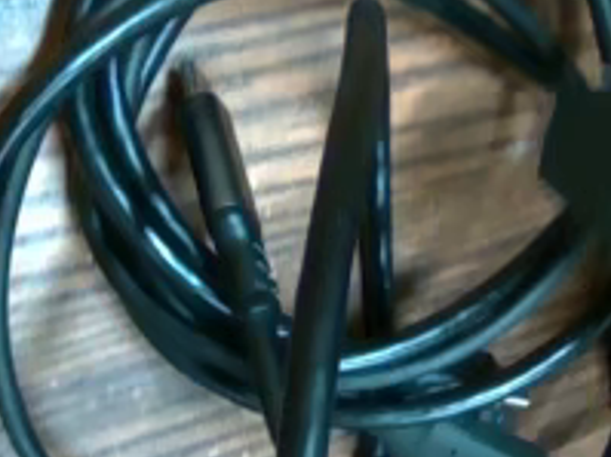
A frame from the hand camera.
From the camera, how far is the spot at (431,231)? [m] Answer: 0.187 metres
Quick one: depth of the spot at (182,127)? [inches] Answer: 6.4 inches
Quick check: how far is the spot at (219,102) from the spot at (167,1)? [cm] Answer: 2.0 centimetres
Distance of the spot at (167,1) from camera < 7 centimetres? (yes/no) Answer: No
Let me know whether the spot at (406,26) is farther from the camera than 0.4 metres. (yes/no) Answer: No
